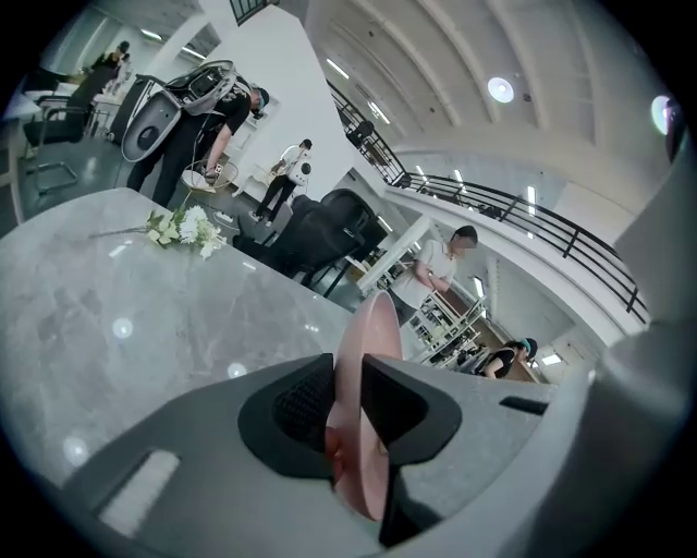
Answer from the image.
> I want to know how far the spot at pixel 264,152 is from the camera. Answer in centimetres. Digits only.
235
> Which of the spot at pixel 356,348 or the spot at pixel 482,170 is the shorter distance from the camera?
spot at pixel 356,348
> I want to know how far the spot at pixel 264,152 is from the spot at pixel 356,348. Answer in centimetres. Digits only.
350
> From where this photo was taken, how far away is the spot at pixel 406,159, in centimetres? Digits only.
480
